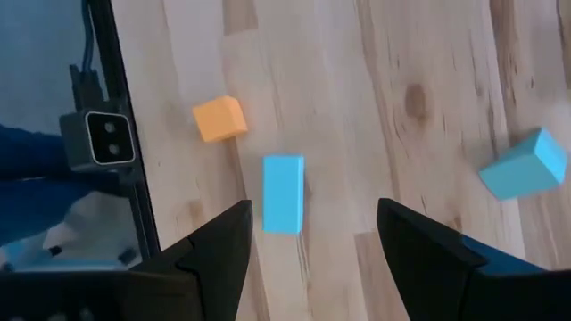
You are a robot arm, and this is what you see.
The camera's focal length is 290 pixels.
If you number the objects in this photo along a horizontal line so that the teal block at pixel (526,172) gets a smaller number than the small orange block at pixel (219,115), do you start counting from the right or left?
Right.
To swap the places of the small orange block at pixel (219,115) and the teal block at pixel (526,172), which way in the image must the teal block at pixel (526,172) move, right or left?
Left.
